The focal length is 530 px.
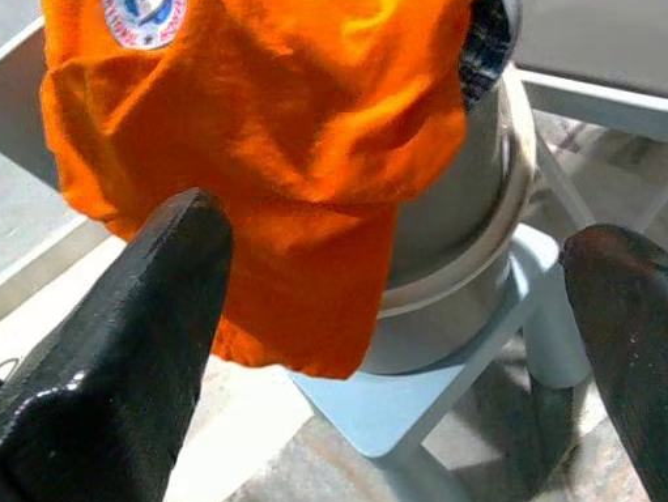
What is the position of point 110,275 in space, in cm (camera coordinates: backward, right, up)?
(-7.4, -3.0, -0.3)

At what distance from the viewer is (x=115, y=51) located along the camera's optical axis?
265mm

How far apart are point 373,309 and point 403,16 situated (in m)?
0.170

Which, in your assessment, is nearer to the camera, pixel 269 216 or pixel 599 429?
pixel 269 216

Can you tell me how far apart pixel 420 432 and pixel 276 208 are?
33.4 centimetres

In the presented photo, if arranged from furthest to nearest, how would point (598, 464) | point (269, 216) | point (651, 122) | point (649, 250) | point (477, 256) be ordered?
point (598, 464), point (651, 122), point (477, 256), point (269, 216), point (649, 250)

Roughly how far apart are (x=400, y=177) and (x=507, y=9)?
0.120 meters

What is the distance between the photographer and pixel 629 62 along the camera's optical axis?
1.602ft

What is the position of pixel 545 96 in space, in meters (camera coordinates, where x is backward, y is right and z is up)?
(-0.555, 0.228, 0.167)

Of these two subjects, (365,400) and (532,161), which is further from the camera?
(365,400)

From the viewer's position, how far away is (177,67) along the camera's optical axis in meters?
0.247

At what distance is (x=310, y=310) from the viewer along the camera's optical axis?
1.044 feet

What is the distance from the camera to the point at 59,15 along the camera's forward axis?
30.1 centimetres

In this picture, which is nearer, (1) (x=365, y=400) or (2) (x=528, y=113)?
(2) (x=528, y=113)

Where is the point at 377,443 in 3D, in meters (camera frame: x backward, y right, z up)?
(-0.520, 0.042, -0.188)

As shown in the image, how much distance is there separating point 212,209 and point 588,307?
0.070 metres

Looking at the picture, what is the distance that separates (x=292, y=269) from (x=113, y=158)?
0.366 ft

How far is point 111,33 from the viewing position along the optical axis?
0.279 m

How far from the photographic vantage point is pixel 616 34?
51.9 centimetres

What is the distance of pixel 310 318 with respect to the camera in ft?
1.060

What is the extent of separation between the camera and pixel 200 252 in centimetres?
8.6

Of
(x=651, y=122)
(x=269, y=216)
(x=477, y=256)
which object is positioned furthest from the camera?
(x=651, y=122)

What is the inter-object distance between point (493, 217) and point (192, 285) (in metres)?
0.322
